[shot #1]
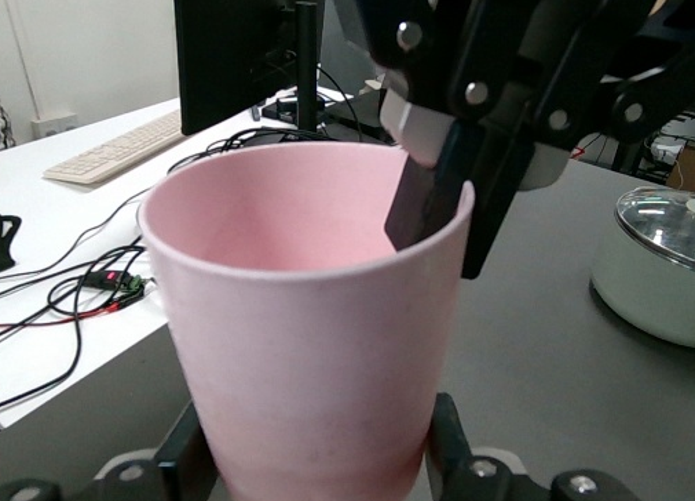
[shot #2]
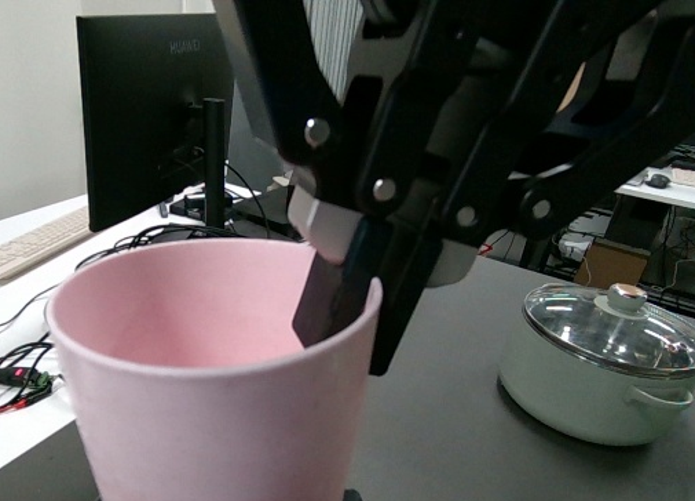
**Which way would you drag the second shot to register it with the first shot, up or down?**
up

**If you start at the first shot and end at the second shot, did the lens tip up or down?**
up

